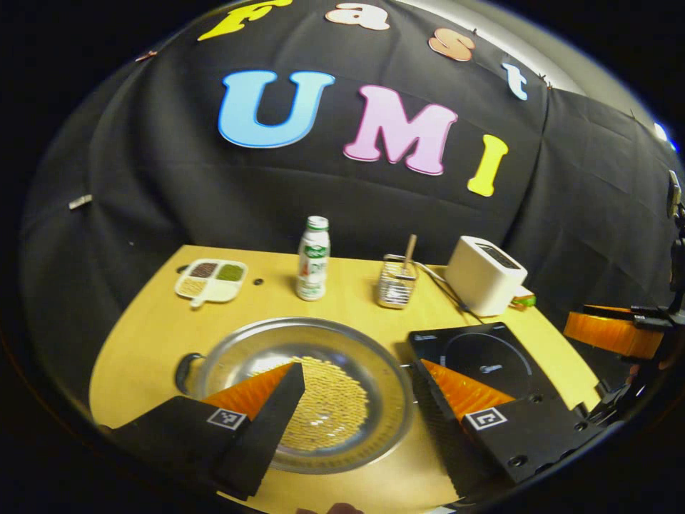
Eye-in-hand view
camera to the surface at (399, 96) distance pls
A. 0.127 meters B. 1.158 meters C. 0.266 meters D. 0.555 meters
D.
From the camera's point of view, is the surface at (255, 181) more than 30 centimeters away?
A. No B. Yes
B.
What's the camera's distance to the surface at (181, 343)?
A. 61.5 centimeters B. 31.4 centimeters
B.
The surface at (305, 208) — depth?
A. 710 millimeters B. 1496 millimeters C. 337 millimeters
A.
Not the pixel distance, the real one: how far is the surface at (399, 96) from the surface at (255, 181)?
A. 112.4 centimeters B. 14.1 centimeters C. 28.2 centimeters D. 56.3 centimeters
D.
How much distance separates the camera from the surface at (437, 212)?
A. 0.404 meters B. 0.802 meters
B.
